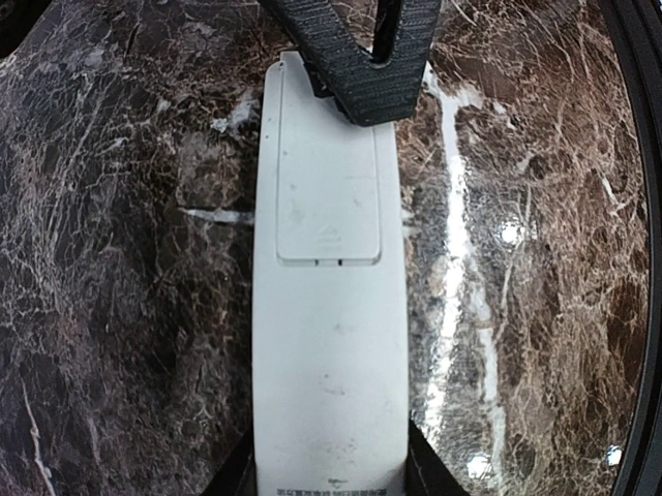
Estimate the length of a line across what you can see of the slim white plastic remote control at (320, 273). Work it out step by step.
Actual size: about 3.4 cm
Endpoints: (252, 273), (404, 273)
Size in pixels = 404 - 252 = 152 px
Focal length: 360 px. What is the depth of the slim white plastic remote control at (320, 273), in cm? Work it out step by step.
Depth = focal length * actual size / size in pixels = 360 * 3.4 / 152 = 8.1 cm
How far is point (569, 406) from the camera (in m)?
0.10
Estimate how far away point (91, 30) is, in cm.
11.8
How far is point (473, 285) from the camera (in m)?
0.10
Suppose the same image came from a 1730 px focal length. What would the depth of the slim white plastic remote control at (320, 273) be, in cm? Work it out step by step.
Depth = focal length * actual size / size in pixels = 1730 * 3.4 / 152 = 38.7 cm
